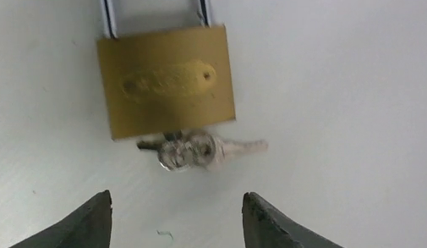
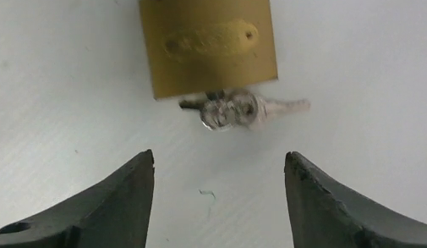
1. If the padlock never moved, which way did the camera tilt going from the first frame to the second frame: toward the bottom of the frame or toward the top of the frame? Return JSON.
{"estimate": "toward the bottom of the frame"}
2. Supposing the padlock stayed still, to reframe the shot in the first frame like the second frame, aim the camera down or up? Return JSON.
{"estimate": "down"}
